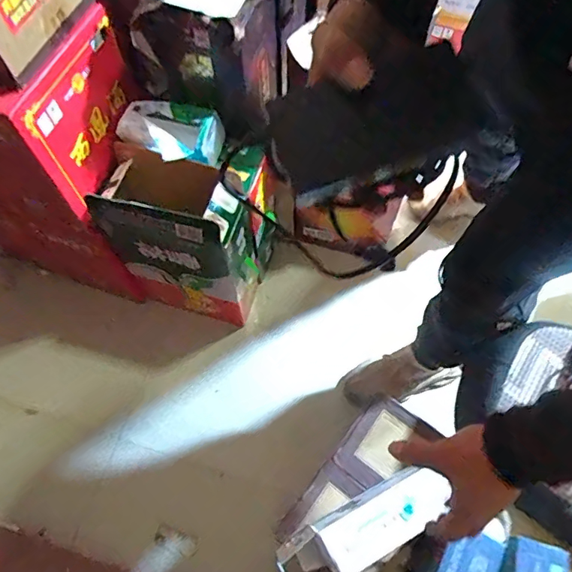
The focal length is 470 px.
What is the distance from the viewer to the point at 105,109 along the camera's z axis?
840 millimetres

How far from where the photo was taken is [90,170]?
2.775 feet

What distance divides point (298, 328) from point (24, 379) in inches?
27.34

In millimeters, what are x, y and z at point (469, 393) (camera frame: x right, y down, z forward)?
(303, 178, 769)

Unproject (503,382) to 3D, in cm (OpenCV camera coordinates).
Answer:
(34.2, 15.2, 73.4)

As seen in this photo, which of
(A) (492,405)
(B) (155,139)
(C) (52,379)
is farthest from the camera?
(C) (52,379)

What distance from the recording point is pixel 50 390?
1181 mm

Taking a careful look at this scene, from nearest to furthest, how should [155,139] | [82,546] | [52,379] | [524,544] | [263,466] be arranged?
[524,544], [155,139], [82,546], [263,466], [52,379]

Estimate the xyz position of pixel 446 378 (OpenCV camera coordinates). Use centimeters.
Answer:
(37.5, 21.7, 109.0)

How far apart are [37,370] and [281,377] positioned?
2.021 ft

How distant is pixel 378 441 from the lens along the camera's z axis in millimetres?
792

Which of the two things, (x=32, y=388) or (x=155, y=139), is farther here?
(x=32, y=388)

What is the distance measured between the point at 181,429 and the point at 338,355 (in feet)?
1.365

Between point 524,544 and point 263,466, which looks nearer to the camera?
point 524,544

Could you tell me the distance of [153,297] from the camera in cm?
115.1

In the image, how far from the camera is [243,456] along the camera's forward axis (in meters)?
1.083

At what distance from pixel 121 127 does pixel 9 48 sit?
0.228 metres

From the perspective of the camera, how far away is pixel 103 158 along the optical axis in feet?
2.829

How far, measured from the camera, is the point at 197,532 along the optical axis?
98.8cm

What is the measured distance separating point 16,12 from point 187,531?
96.8 cm

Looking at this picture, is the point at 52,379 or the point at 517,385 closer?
the point at 517,385

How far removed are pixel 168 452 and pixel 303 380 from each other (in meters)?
0.353

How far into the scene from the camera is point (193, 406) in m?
1.108
